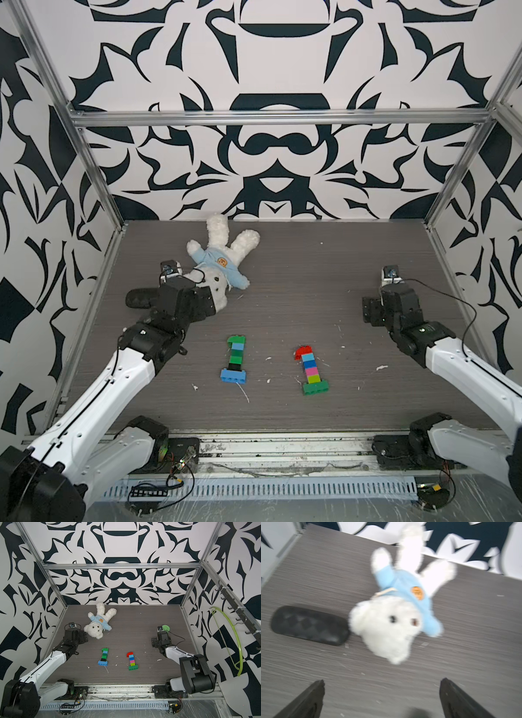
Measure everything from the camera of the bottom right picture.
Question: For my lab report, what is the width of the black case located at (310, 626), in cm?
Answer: 6 cm

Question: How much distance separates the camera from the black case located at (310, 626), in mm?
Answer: It's roughly 251 mm from the lens.

